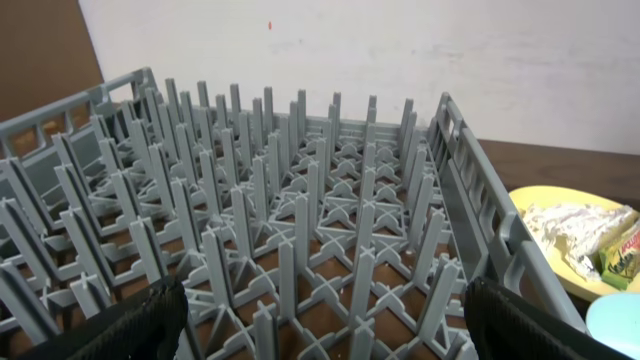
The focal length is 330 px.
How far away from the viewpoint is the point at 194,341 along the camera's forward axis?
21.6cm

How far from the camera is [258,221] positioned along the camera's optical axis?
342mm

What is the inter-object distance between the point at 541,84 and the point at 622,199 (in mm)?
210

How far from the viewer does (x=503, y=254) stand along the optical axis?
0.238 meters

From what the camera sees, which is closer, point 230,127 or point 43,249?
point 43,249

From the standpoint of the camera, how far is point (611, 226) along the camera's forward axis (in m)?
0.347

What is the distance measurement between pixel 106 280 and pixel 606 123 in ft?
2.423

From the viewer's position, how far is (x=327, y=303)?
0.272 m

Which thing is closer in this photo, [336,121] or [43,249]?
[43,249]

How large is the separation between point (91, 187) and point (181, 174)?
10.8 cm

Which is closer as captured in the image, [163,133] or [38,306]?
[38,306]

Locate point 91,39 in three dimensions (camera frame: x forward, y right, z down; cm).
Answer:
(60.0, -43.1, -26.4)

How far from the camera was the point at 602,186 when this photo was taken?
472 millimetres

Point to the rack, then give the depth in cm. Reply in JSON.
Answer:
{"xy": [299, 200], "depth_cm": 25.6}

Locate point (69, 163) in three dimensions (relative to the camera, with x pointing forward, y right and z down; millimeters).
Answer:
(342, -269, -18)

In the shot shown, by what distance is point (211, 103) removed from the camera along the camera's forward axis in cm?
63.3

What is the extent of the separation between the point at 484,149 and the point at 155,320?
58.4cm

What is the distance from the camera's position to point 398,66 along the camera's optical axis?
1.798 feet
